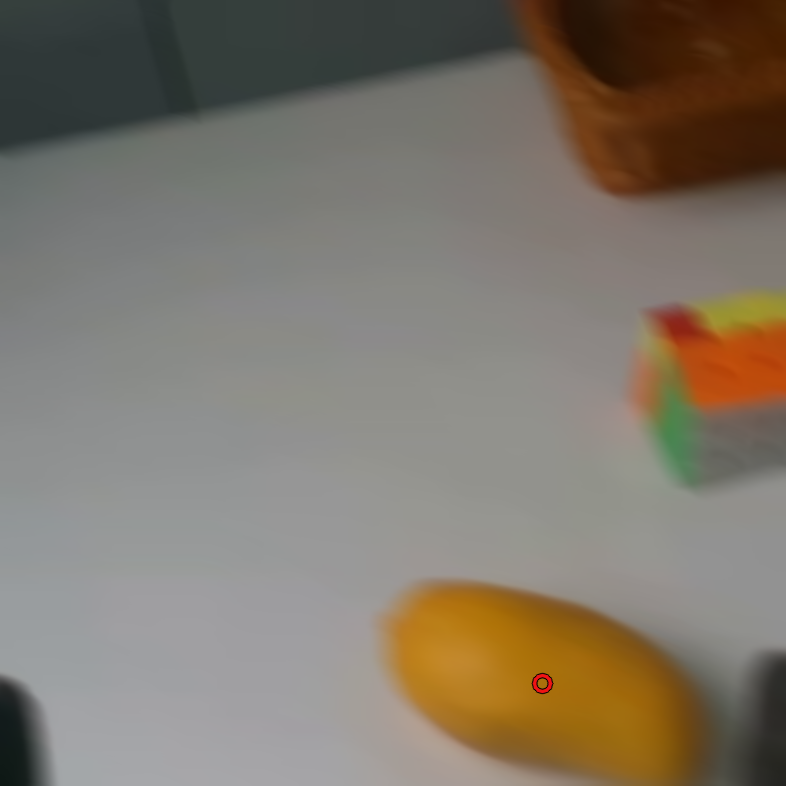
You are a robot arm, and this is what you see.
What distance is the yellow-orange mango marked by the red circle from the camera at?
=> Around 37.7 centimeters
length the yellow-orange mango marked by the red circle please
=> Around 11.4 centimeters
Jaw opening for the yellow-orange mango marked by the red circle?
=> Around 5.7 centimeters
